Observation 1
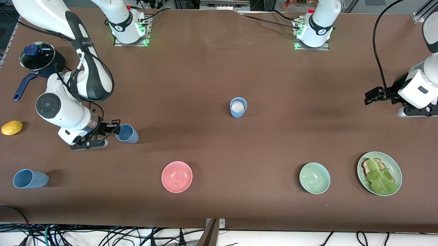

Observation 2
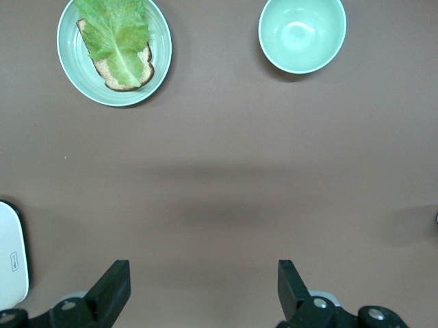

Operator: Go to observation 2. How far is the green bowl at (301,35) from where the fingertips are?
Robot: Roughly 42.9 centimeters
